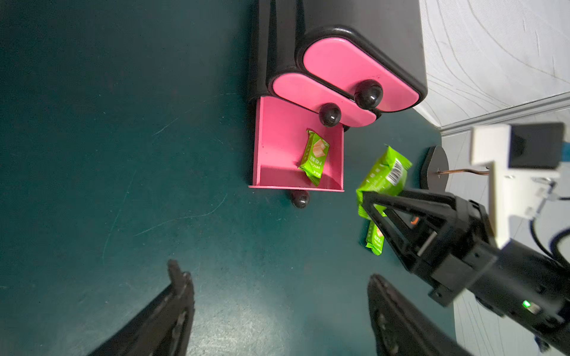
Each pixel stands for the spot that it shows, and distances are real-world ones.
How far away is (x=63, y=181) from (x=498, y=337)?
994 millimetres

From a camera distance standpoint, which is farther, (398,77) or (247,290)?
(247,290)

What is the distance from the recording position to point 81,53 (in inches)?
8.15

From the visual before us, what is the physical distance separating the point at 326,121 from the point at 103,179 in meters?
0.263

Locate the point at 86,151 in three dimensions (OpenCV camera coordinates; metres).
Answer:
(-0.197, -0.020, 0.201)

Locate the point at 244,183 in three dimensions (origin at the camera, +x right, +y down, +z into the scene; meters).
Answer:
(-0.055, 0.014, 0.292)

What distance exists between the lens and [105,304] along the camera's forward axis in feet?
0.645

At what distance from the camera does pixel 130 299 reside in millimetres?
207

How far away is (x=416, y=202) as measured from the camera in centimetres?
19.5

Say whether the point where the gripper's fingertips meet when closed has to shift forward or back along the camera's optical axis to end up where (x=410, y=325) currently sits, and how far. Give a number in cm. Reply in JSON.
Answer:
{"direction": "back", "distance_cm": 2.9}

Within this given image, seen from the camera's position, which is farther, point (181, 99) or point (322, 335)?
point (322, 335)

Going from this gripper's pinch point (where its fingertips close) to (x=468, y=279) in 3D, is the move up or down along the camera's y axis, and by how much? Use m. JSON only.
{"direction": "down", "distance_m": 0.029}

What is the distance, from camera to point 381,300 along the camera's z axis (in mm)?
84

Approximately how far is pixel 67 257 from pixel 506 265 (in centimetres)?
38.2

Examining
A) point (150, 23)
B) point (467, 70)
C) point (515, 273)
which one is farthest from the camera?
point (467, 70)

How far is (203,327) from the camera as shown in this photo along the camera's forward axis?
242 millimetres

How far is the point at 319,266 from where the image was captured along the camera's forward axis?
0.353 m

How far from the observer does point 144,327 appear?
0.065 m

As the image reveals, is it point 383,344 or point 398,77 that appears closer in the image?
point 383,344

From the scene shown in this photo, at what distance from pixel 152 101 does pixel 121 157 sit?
2.79 inches

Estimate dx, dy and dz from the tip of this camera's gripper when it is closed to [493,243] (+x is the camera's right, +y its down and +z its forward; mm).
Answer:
(171, 3, 66)

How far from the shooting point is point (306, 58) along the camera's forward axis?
20.0 centimetres

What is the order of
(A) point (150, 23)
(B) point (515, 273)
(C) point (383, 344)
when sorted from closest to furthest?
1. (C) point (383, 344)
2. (B) point (515, 273)
3. (A) point (150, 23)

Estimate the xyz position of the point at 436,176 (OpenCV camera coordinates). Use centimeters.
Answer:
(49.2, 0.9, 63.4)

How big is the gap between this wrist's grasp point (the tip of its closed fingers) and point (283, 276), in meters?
0.238

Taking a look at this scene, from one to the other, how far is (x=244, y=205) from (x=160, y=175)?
0.364 ft

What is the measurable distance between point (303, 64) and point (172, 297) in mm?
210
